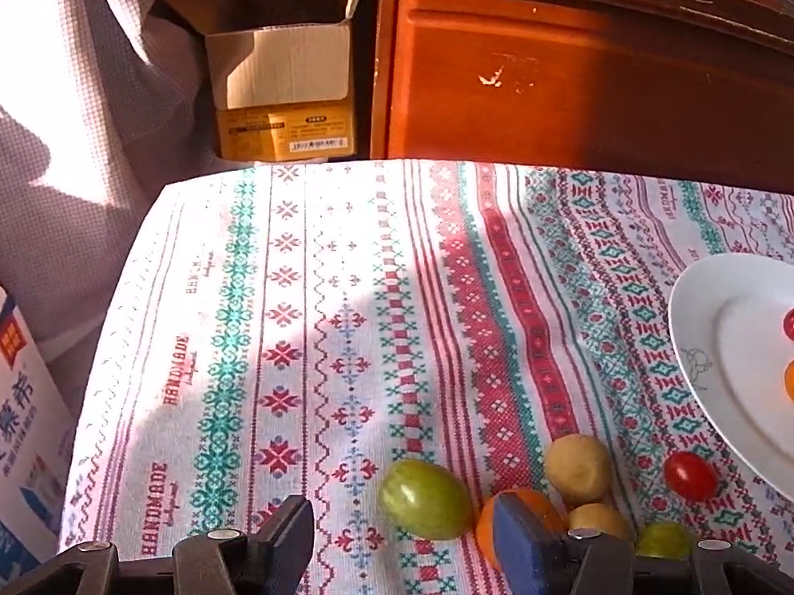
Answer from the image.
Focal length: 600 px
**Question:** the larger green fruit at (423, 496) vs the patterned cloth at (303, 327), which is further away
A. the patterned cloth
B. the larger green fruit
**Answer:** A.

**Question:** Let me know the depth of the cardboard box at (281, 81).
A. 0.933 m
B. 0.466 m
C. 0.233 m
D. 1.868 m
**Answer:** B.

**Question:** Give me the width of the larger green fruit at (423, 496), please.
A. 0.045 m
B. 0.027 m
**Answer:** B.

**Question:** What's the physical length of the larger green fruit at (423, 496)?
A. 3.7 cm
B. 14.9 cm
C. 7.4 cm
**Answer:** A.

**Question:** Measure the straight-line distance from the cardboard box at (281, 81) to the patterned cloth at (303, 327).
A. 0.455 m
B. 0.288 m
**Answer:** B.

